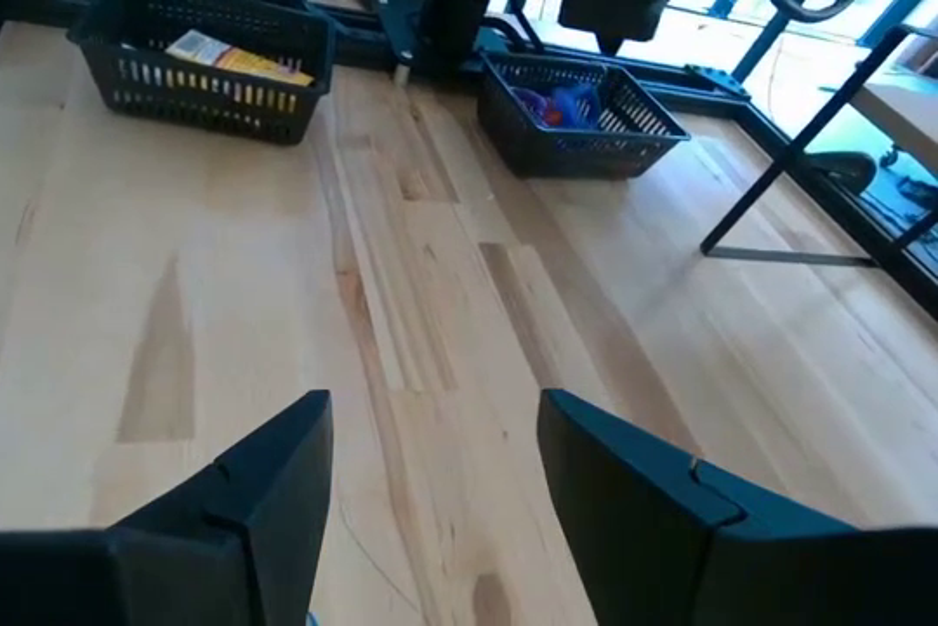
**Question:** Would you be wrong to say the basket at <151, 86> is in neither the centre nor the right of the picture?
**Answer:** No

**Question:** Moving the yellow packet at <214, 49> which way, right or left, would make it less off-centre in the picture?
**Answer:** Right

